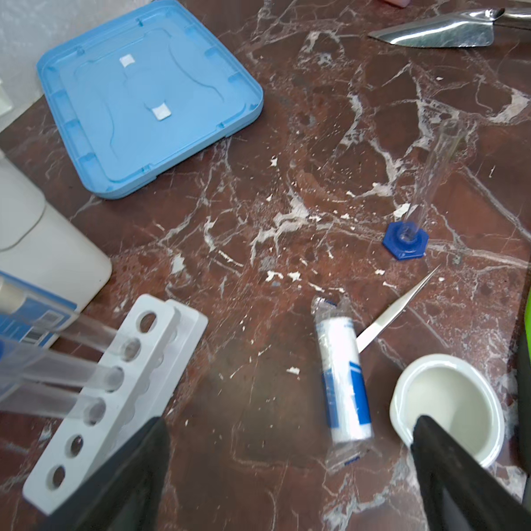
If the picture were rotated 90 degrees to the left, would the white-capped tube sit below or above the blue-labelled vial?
Below.

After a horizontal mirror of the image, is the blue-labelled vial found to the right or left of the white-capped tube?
Left.

